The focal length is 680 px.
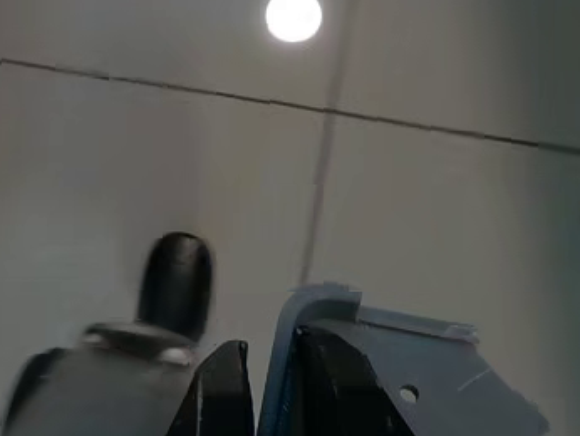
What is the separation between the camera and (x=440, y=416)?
0.110 m

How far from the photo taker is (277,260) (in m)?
0.688

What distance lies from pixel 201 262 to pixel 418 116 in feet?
0.869

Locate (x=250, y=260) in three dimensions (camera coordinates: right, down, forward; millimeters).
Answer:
(-41, 43, 685)

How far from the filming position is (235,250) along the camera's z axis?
2.241 ft

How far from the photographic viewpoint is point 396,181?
70.6cm

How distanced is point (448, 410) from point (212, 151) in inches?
23.15

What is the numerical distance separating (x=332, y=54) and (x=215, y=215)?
0.658ft

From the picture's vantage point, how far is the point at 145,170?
0.674 meters

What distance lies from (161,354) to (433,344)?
0.193m

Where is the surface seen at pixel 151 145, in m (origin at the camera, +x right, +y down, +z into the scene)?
(-0.139, -0.074, 0.675)

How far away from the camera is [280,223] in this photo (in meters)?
0.689

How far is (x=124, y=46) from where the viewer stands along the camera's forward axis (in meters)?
0.674

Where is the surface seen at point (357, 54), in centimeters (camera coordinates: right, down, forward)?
(6.7, -16.5, 70.3)

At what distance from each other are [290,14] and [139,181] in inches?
8.90

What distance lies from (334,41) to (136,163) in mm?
234

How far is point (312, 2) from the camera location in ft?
2.284

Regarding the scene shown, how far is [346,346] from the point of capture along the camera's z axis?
3.90 inches
